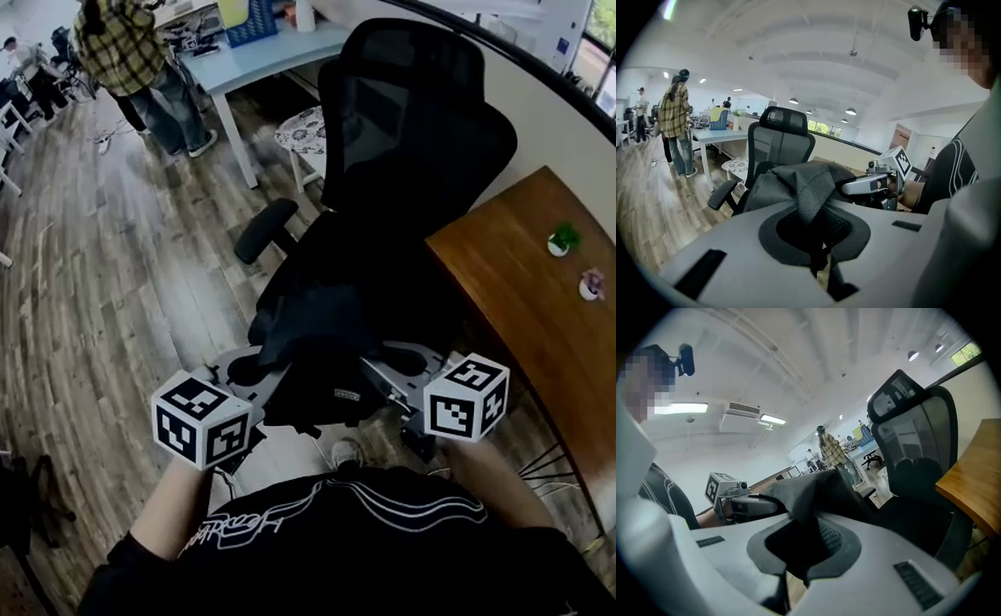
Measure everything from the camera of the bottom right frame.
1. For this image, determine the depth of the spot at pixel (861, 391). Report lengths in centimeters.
approximately 286.9 centimeters
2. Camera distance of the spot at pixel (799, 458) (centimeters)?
approximately 487.7 centimeters
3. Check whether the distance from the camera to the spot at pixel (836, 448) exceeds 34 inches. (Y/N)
Y
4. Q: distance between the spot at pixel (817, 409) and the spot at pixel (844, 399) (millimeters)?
approximately 1234 millimeters
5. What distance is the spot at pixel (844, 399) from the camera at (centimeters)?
approximately 316.7 centimeters
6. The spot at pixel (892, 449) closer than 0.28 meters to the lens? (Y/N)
N
